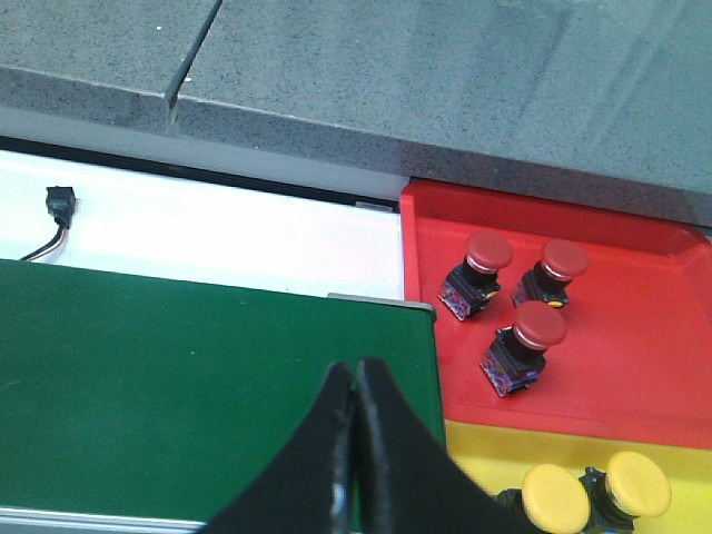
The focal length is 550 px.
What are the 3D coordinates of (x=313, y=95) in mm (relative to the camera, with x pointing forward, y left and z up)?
(499, 36, 145)

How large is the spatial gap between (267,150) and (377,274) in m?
0.15

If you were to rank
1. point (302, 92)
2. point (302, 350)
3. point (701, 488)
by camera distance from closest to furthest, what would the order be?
point (302, 350) < point (701, 488) < point (302, 92)

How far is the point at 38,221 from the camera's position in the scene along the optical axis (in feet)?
1.52

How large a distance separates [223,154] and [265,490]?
0.47 metres

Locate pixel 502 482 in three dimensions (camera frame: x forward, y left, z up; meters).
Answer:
(0.384, -0.104, -0.159)

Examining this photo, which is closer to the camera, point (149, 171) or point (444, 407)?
point (444, 407)

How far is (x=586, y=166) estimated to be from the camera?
0.50m

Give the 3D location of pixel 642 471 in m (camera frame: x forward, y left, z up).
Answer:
(0.325, -0.170, -0.128)

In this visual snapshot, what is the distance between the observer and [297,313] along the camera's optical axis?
365mm

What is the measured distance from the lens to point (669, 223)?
0.55 m

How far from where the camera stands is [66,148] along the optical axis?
1.701ft

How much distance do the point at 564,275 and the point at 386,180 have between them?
188 mm

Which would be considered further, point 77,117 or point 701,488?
point 77,117

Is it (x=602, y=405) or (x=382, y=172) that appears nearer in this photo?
(x=602, y=405)

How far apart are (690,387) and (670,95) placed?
13.87 inches

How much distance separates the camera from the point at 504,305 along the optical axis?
1.619 feet

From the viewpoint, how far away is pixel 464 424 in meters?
0.38

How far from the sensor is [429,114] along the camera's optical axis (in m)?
0.52

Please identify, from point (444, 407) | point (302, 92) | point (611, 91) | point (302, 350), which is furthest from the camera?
point (611, 91)

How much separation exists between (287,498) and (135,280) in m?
0.32

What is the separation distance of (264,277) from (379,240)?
4.76 inches

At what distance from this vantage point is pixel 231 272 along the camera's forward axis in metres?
0.46
